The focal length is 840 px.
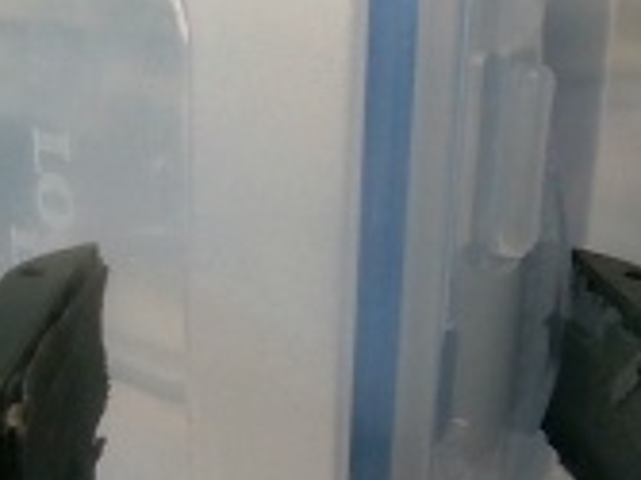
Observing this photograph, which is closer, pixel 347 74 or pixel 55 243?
pixel 347 74

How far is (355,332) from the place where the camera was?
7.2 centimetres

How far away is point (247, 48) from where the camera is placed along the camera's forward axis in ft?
0.245

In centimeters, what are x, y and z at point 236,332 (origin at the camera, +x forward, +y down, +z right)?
(8.0, 0.9, -0.8)

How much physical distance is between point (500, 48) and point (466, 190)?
0.49 inches

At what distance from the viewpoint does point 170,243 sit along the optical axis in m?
0.084

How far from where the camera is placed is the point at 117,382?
9.1 cm

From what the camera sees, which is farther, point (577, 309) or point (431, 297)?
point (577, 309)

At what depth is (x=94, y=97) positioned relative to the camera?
0.088 metres

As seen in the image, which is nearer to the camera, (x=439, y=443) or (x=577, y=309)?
(x=439, y=443)

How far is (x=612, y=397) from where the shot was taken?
0.288ft

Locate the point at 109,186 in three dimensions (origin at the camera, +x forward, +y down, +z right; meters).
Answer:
(0.089, -0.006, -0.023)

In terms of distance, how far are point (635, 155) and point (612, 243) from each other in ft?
0.061

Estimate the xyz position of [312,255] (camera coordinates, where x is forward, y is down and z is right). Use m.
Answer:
(0.073, 0.001, -0.001)

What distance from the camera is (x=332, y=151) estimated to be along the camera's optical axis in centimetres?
7.1

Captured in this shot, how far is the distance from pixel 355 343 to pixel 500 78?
1.01 inches

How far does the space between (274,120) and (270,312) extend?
17mm

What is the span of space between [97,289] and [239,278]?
1.9 cm

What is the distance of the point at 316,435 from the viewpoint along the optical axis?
0.076 m

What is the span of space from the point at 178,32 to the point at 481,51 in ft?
0.093

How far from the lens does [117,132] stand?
0.284ft
